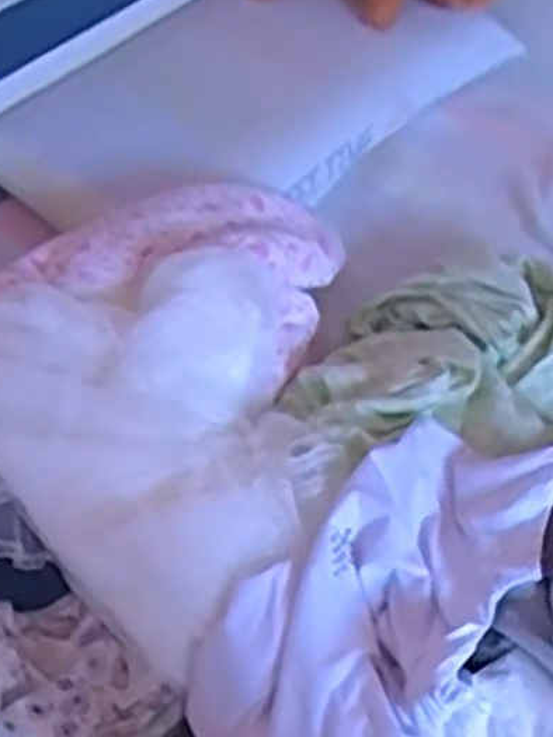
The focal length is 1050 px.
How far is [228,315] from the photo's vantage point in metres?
1.103

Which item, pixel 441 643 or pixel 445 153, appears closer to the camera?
pixel 441 643

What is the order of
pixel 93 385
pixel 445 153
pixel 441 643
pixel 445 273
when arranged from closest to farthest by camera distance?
pixel 441 643 < pixel 93 385 < pixel 445 273 < pixel 445 153

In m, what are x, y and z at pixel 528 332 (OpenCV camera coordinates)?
(0.284, -0.038, 1.224)

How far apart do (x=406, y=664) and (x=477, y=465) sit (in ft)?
0.747

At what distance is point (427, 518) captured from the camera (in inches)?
39.74

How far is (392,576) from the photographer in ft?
3.167

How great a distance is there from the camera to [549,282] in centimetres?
127.9

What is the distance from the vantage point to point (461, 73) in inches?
65.22

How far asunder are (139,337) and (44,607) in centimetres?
29.0

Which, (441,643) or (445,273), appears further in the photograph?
(445,273)

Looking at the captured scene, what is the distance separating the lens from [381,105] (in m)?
1.563

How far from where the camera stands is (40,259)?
1223mm

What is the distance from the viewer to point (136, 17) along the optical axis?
1.700 meters

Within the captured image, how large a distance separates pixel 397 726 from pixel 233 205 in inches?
25.95

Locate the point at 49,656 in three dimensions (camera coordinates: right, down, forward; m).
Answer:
(-0.208, 0.264, 0.936)

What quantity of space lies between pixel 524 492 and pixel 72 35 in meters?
1.012

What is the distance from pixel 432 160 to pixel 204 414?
0.670 meters

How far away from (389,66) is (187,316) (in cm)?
67.6

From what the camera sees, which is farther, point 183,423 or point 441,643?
point 183,423

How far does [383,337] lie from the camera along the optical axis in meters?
1.257

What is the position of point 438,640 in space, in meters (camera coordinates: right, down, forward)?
(0.143, 0.239, 0.908)

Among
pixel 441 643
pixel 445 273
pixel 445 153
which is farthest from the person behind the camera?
pixel 445 153
